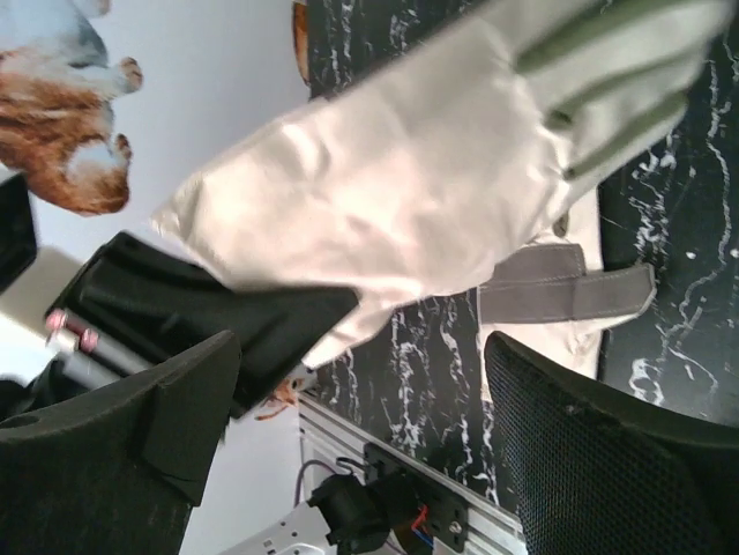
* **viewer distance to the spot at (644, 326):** 0.366 m
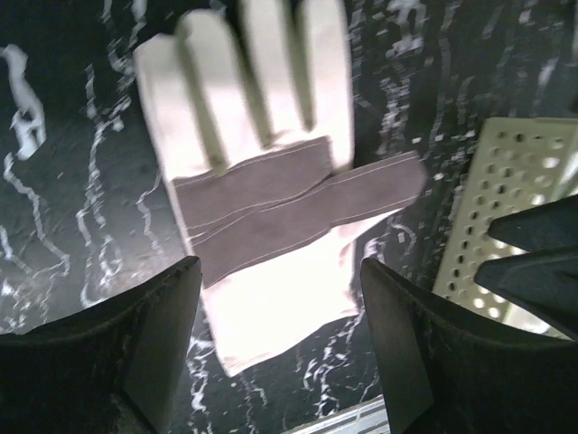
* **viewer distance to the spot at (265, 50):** 0.204 m
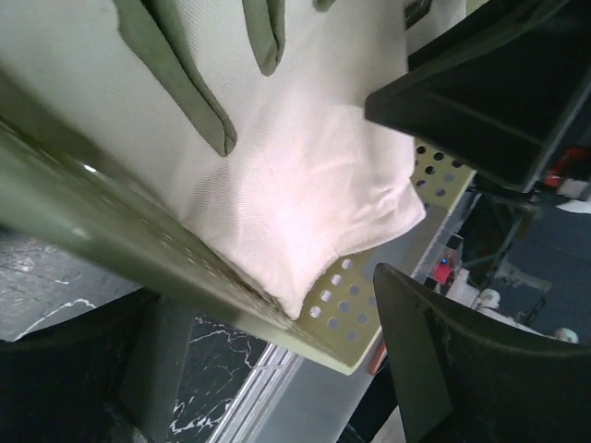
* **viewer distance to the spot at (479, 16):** 0.145 m
